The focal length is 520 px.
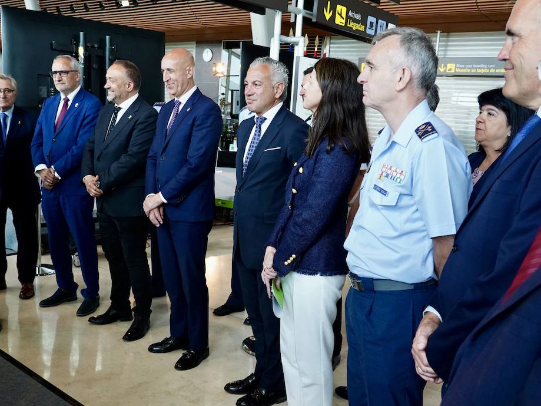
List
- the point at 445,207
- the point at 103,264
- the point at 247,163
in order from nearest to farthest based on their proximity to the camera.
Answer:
1. the point at 445,207
2. the point at 247,163
3. the point at 103,264

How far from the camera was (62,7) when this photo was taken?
12748mm

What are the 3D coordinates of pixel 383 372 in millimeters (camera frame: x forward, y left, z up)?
(1688, -370, -554)

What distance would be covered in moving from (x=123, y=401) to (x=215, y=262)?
9.25 ft

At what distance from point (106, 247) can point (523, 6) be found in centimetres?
319

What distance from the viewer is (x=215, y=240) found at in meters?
6.51

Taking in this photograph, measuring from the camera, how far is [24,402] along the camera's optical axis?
265cm

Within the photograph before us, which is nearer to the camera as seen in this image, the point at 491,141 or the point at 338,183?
the point at 338,183

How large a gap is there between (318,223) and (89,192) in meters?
2.34

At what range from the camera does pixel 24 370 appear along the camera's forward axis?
300 centimetres

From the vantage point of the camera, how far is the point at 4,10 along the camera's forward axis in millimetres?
5310

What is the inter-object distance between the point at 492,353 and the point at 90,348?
3.08 m

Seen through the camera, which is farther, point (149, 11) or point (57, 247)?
point (149, 11)

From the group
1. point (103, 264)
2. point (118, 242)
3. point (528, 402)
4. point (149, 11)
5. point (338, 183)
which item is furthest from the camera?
point (149, 11)

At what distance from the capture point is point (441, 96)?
1034 centimetres

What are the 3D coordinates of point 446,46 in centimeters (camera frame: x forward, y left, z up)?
(1028, -344, 305)

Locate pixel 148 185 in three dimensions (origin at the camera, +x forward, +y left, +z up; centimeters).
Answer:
(335, 77, 11)

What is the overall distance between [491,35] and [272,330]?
896 centimetres

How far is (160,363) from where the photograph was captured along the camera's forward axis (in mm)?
3209

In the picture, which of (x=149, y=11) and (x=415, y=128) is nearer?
(x=415, y=128)

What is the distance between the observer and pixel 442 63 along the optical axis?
999cm

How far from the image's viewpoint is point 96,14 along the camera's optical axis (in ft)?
41.2

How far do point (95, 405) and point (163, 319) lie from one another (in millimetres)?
1297
